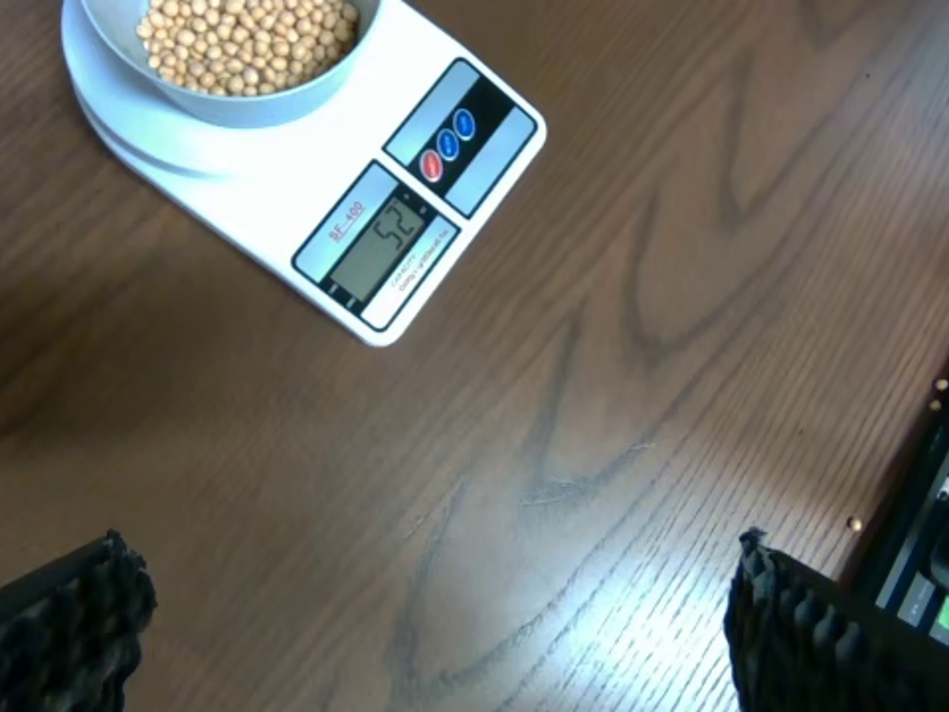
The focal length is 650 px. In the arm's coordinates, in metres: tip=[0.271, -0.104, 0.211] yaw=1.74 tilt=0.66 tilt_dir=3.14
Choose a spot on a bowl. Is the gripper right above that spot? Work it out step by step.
Bowl: pixel (238, 111)
Going straight down, the gripper lands at: (378, 512)
Offset right in the image ≈ -0.065 m
Offset up in the image ≈ 0.159 m
Image right, in the arm's axes = (cos(yaw), sin(yaw)) = (cos(1.74), sin(1.74)) = (-0.168, 0.986)
Image up, in the arm's axes = (-sin(yaw), cos(yaw)) = (-0.986, -0.168)
Move = offset right × image right + offset up × image up = -0.065 × (-0.168, 0.986) + 0.159 × (-0.986, -0.168) = (-0.146, -0.091) m
Goal = tip + move = (0.271, -0.104) + (-0.146, -0.091) = (0.125, -0.195) m
Distance to move = √((-0.146)² + (-0.091)²) = 0.172 m
Lined up (within 0.02 m)? 0.172 ≥ 0.02, so no
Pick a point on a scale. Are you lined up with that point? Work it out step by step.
Scale: pixel (352, 194)
Going straight down, the gripper lands at: (378, 512)
Offset right in the image ≈ -0.018 m
Offset up in the image ≈ 0.149 m
Image right, in the arm's axes = (cos(yaw), sin(yaw)) = (cos(1.74), sin(1.74)) = (-0.168, 0.986)
Image up, in the arm's axes = (-sin(yaw), cos(yaw)) = (-0.986, -0.168)
Move = offset right × image right + offset up × image up = -0.018 × (-0.168, 0.986) + 0.149 × (-0.986, -0.168) = (-0.144, -0.043) m
Goal = tip + move = (0.271, -0.104) + (-0.144, -0.043) = (0.127, -0.147) m
Distance to move = √((-0.144)² + (-0.043)²) = 0.150 m
Lined up (within 0.02 m)? 0.150 ≥ 0.02, so no
